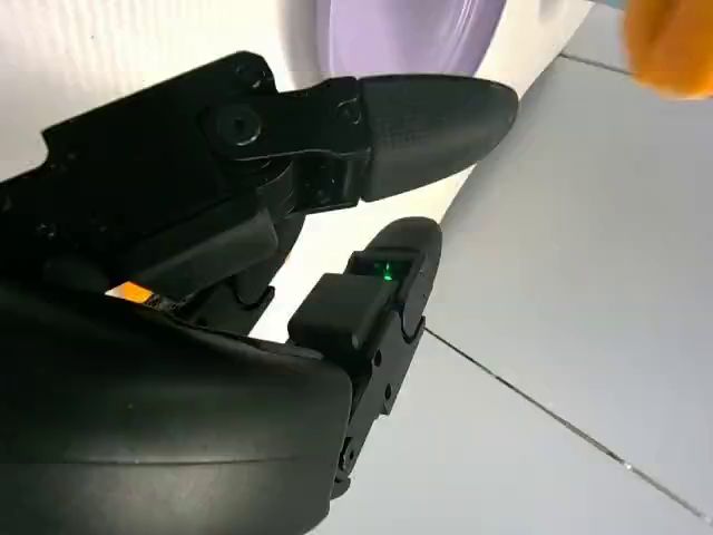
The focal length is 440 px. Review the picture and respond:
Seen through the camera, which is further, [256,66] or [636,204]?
[636,204]

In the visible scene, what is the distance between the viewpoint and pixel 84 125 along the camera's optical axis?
0.062 metres

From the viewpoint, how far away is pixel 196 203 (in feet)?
0.206

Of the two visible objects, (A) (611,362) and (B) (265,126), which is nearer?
(B) (265,126)

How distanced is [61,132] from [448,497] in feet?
2.001

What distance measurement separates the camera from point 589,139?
590 mm

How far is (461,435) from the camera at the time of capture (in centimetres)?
57.7

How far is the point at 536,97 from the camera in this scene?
2.083ft

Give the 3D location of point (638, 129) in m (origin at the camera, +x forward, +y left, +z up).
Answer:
(0.566, -0.369, 0.186)

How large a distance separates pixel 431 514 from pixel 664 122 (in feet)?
1.930

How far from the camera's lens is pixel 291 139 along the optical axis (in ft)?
0.223

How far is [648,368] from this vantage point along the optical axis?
0.513 meters

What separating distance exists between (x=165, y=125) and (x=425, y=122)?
43mm

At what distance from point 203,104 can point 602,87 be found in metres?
0.681

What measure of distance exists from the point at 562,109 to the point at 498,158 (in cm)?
10.7

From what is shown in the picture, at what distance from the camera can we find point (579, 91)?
0.609m

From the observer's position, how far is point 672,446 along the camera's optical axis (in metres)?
0.489

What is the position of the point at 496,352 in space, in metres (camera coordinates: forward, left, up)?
(0.587, -0.187, -0.109)

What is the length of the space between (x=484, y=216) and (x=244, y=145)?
607 mm

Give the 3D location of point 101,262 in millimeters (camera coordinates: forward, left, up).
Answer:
(61, 36, 1)

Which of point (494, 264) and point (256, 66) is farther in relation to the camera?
point (494, 264)
